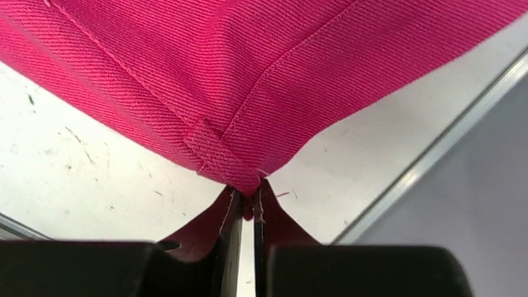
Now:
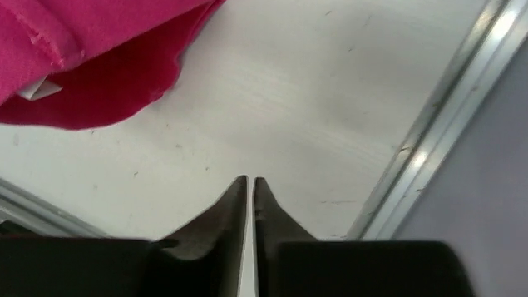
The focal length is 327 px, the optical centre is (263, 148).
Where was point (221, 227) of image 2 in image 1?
on the gripper
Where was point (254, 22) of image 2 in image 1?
hidden
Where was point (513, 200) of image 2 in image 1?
hidden
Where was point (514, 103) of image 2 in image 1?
[433, 207]
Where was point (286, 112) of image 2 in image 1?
hidden
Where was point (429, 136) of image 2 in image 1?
[370, 217]
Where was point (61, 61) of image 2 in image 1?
moved
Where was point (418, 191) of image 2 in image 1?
hidden
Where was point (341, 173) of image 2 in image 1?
hidden
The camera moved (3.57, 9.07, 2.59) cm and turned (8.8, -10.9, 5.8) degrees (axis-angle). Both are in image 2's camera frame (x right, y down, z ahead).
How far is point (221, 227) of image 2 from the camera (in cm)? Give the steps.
In image 1: it moves with the camera, so can't triangulate
Depth ~ 8.8 cm
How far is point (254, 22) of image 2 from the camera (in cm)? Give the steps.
In image 1: hidden, so can't triangulate
Depth ~ 20.8 cm
